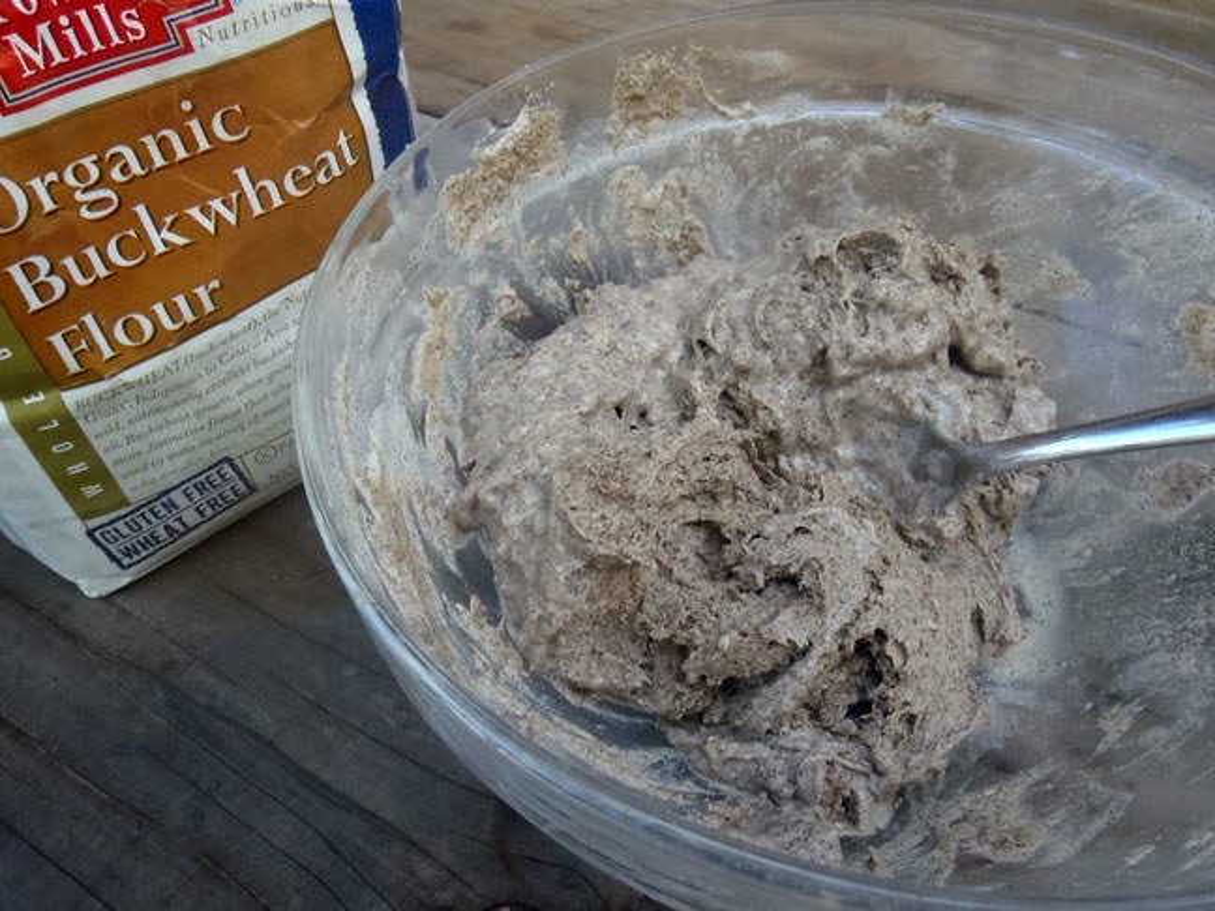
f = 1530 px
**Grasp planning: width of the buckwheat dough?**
around 141 mm

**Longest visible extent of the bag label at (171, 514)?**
around 43 mm

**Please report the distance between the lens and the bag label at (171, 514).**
around 410 mm

